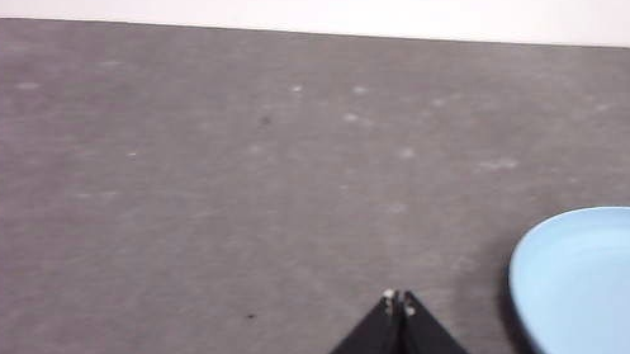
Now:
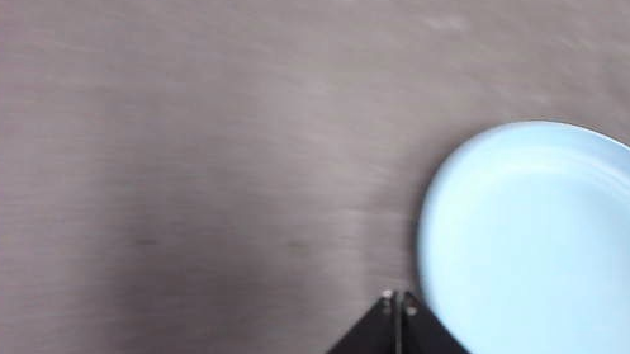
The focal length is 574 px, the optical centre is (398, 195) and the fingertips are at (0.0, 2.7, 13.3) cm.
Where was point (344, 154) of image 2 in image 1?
[425, 250]
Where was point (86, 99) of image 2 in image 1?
[202, 225]
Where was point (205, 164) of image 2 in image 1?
[303, 261]
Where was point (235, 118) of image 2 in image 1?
[325, 231]
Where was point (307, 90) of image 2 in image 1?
[385, 211]
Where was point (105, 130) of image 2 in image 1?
[218, 242]
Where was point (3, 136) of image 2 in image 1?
[135, 249]
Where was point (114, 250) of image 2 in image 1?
[223, 322]
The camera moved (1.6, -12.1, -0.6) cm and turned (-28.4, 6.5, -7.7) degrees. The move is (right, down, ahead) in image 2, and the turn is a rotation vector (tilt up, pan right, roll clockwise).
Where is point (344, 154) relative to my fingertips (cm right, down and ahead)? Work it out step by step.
In image 1: (425, 250)
Lens distortion: small
Without the rotation = (425, 250) rotated by (28.4, -6.5, 7.7) degrees = (370, -49)
Shift in y = -49 - 154 = -203 px
Pixels from centre = -49 - 195 = -244 px
Depth = (focal length · move down - pixels from centre · move ahead) / shift = (574 · (-12.1) - (-244) · (-0.6)) / (-203) = (-6945.4 - 146.4) / (-203) = -7091.8 / (-203) = 34.9 cm
Right of the camera = (x - centre x) · depth / focal length = (344 - 398) · 34.9 / 574 = -3.3 cm
Down from the camera = (y - centre y) · depth / focal length = (154 - 195) · 34.9 / 574 = -2.5 cm
From the fingertips = (right, down, depth) - fingertips = (-3.3, -2.5, 34.9) - (0.0, 2.7, 13.3) = (-3.3, -5.2, 21.6) cm
Is that point where the fingertips would close? no
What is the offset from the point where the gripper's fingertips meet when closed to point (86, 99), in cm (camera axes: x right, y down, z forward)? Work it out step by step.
In image 1: (202, 225)
Lens distortion: small
Without the rotation = (202, 225) rotated by (28.4, -6.5, 7.7) degrees = (114, -122)
Shift in y = -122 - 99 = -221 px
Pixels from centre = -122 - 195 = -317 px
Depth = (focal length · move down - pixels from centre · move ahead) / shift = (574 · (-12.1) - (-317) · (-0.6)) / (-221) = (-6945.4 - 190.2) / (-221) = -7135.6 / (-221) = 32.3 cm
Right of the camera ≈ -17.4 cm
Down from the camera ≈ -5.3 cm
From the fingertips = (right, down, depth) - fingertips = (-17.4, -5.3, 32.3) - (0.0, 2.7, 13.3) = (-17.4, -8.0, 19.0) cm
Is that point where the fingertips would close? no
